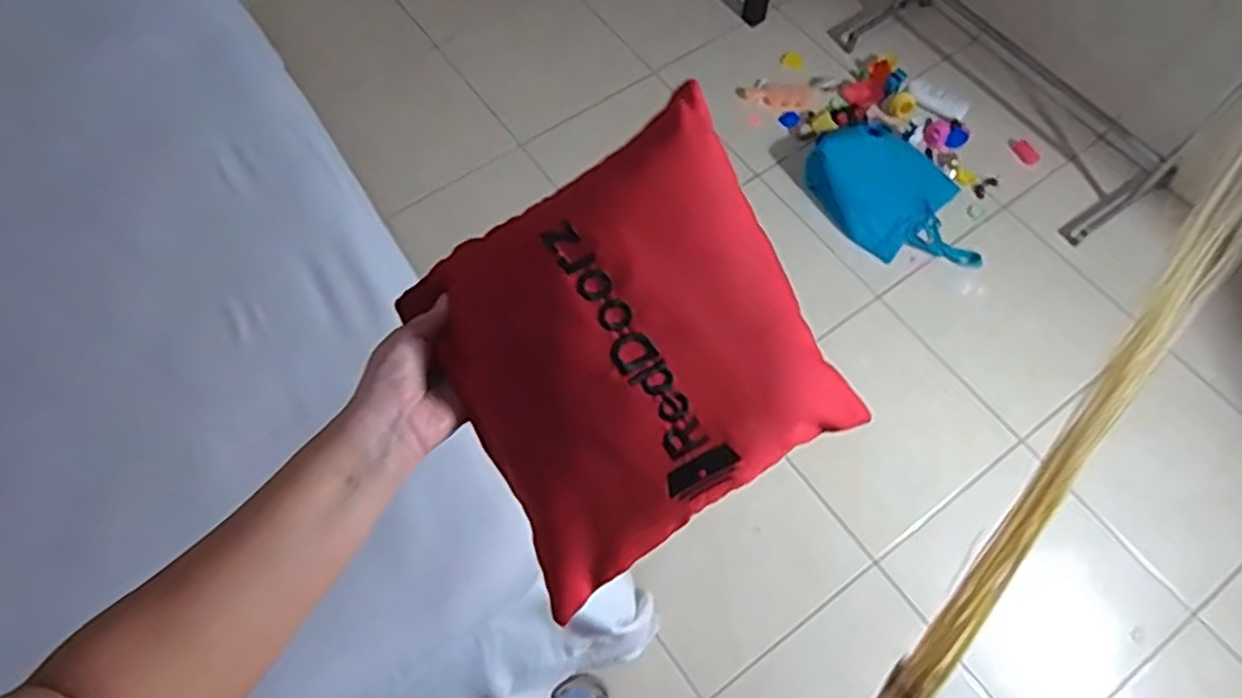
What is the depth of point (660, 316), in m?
0.45
